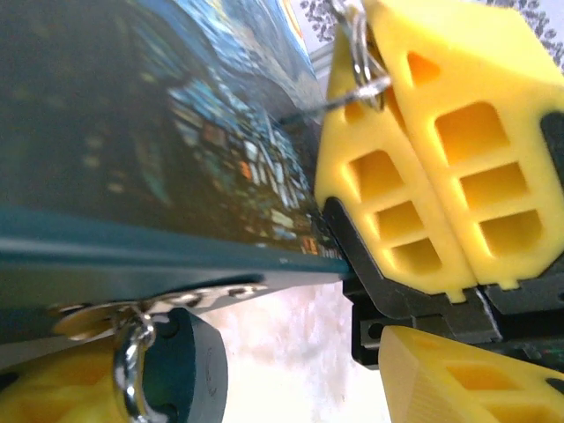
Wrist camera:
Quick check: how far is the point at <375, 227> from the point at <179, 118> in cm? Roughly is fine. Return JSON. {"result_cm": 5}
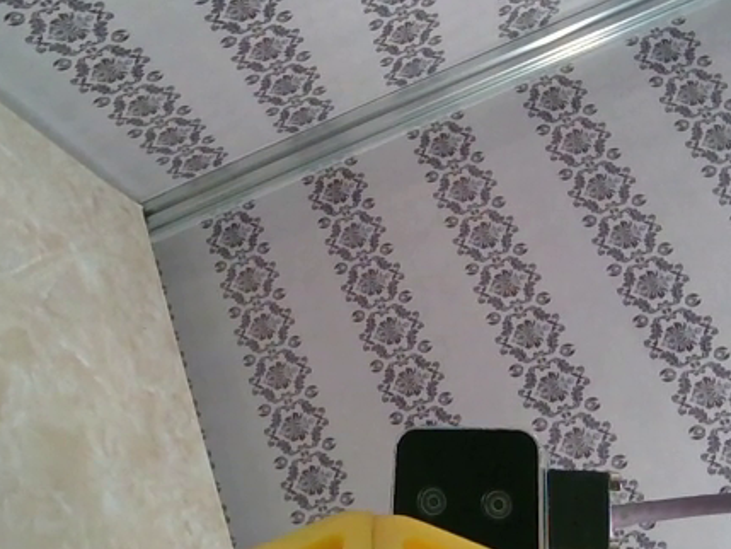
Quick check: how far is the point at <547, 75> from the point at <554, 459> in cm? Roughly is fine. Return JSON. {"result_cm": 43}
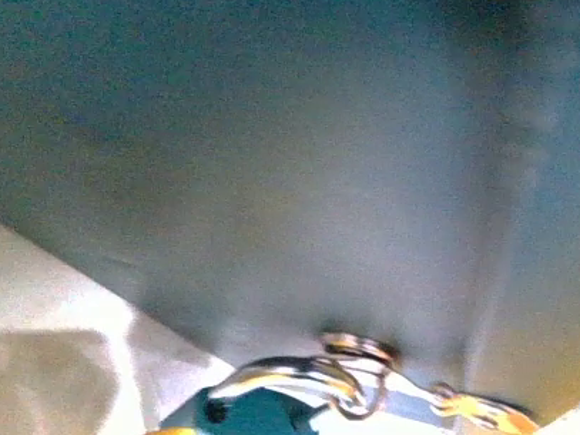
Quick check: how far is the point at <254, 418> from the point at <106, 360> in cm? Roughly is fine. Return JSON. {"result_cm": 3}
